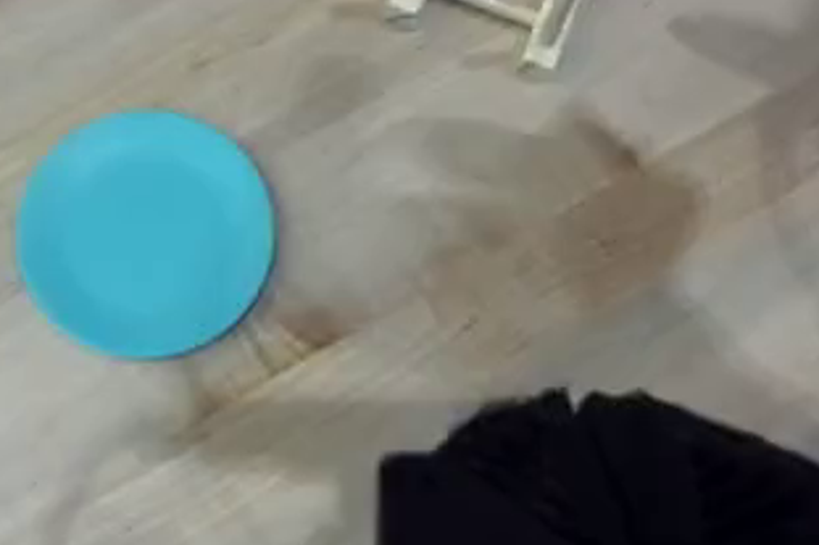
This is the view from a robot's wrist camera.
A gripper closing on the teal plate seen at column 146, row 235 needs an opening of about 11.7 cm.
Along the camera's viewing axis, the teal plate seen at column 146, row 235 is 43.5 cm out.
